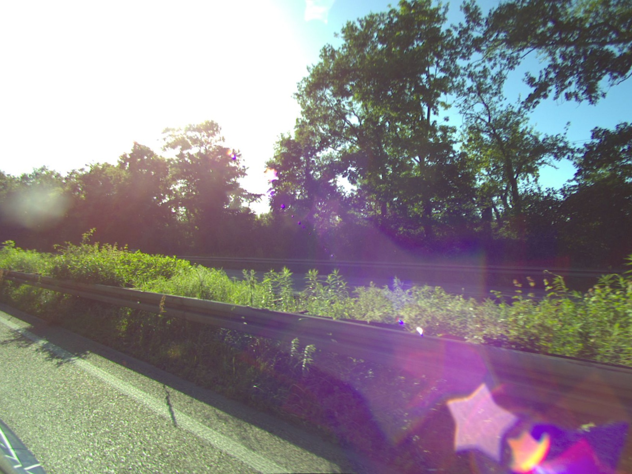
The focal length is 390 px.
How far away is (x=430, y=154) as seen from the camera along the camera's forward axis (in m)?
19.6

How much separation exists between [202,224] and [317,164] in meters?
13.7

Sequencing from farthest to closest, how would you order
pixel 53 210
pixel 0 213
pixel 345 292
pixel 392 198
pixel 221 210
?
pixel 0 213
pixel 53 210
pixel 221 210
pixel 392 198
pixel 345 292

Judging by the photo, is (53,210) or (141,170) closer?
(141,170)

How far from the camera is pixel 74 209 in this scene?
53.5 metres

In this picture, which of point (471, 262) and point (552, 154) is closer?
point (552, 154)

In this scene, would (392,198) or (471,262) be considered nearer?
(471,262)

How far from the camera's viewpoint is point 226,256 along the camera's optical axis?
32.3 metres

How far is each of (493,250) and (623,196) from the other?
544 centimetres

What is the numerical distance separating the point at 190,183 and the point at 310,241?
1288 cm

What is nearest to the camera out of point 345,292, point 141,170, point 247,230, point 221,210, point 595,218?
point 345,292

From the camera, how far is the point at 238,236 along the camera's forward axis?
32.5m

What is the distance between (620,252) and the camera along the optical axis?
15.8 metres

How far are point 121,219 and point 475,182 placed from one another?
34.9 metres

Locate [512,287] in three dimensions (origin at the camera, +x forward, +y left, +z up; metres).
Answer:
(14.95, -7.44, -1.86)

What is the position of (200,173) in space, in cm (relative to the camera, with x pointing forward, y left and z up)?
(3399, 996, 530)

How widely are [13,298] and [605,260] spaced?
67.8ft

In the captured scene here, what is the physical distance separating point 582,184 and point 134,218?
37.4 metres

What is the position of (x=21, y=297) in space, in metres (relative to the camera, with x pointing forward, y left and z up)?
(9.93, 7.45, -1.49)

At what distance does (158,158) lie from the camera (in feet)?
135

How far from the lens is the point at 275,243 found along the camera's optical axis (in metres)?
28.9

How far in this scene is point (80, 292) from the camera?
25.7ft

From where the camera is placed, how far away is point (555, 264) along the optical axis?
683 inches
